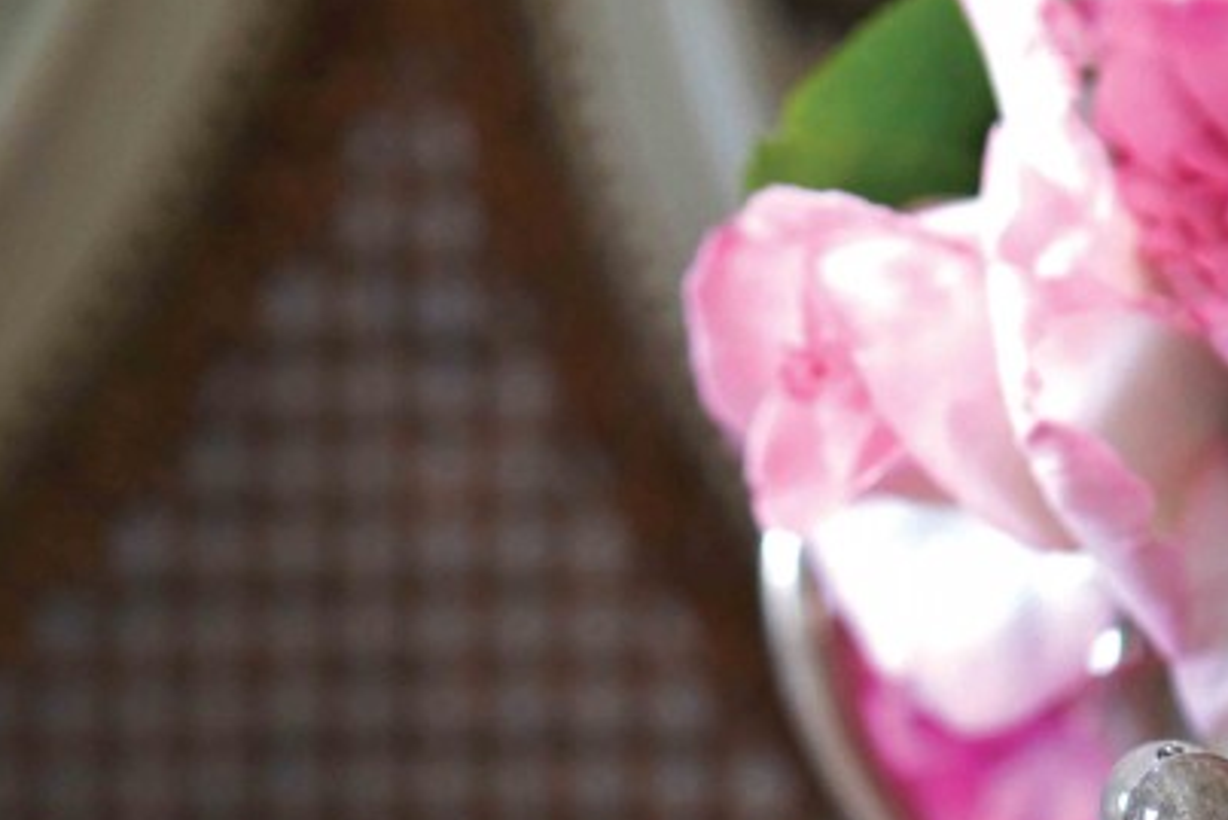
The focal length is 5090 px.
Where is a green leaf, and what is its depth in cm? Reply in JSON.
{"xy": [888, 108], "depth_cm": 64.6}
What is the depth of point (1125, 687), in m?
0.646
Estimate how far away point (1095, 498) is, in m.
0.582
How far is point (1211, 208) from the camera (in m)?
0.578
